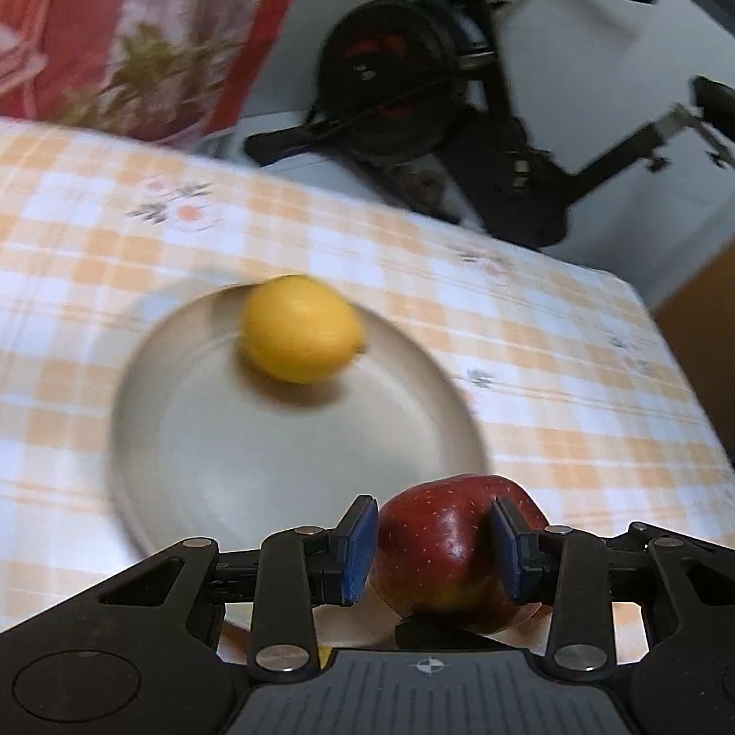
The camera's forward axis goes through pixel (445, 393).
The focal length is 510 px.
Give the red apple's coordinates in the camera frame, in inches, with axes x forward, y left, z up.
Answer: (5.6, -0.1, -1.9)
How is the yellow lemon positioned relative to the camera? Give its x, y, z in inches, where the axes are x forward, y left, z up.
Answer: (9.2, 2.4, 1.1)
